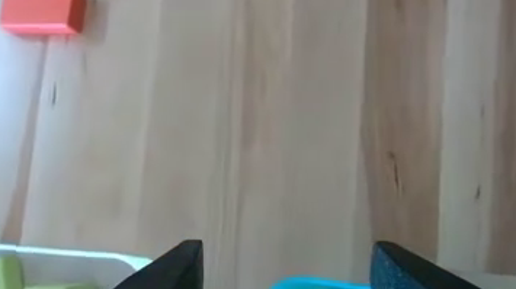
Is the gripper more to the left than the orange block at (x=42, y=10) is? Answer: no
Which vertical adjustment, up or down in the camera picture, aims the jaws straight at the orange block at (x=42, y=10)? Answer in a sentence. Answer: Camera frame says up.
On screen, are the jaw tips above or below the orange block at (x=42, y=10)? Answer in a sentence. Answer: The jaw tips appear below the orange block at (x=42, y=10) in the photo.
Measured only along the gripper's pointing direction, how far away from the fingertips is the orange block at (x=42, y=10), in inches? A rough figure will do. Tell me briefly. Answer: 10 inches or so.
